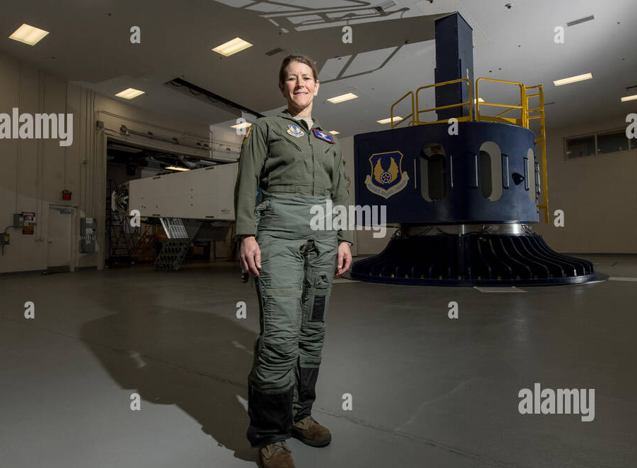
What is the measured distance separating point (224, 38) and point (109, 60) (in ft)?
11.1

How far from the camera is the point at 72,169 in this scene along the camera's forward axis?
1239cm

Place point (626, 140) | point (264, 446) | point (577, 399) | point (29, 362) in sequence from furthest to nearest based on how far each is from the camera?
1. point (626, 140)
2. point (29, 362)
3. point (577, 399)
4. point (264, 446)

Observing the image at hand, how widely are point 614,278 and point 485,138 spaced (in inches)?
136

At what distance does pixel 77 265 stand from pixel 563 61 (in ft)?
51.0

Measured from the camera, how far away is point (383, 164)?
7.75 m

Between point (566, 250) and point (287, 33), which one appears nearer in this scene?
point (287, 33)

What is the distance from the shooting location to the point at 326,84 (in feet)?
41.8

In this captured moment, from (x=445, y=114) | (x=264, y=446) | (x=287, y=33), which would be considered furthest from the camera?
(x=287, y=33)

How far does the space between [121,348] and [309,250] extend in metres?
2.18

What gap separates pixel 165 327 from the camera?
376 centimetres

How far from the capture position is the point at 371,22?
9.28m

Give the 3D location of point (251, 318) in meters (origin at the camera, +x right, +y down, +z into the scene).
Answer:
(-0.69, 0.91, 4.21)

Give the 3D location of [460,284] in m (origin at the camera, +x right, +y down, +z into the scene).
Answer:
(2.40, 0.85, 6.37)

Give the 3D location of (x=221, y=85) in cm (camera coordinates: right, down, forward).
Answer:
(-298, -464, 1284)

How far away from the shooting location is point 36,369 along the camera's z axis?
263 centimetres

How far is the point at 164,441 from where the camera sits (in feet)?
5.28

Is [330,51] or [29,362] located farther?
[330,51]

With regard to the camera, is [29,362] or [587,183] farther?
[587,183]

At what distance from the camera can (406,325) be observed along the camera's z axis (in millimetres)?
3562

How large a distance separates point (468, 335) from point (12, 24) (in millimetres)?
11671

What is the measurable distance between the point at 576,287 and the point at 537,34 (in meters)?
7.03

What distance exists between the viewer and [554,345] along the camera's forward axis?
8.80 ft
